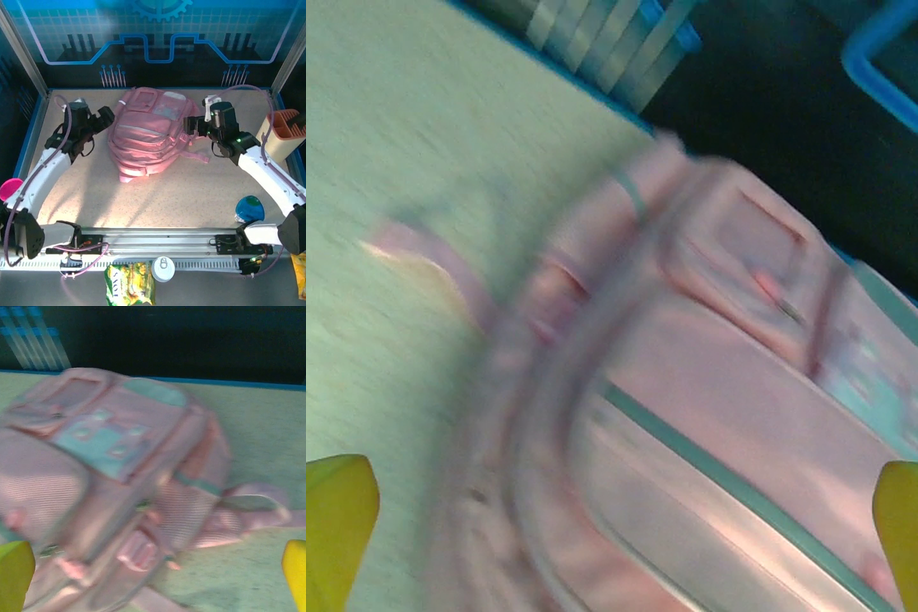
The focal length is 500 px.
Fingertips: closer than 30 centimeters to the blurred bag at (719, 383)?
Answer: Yep.
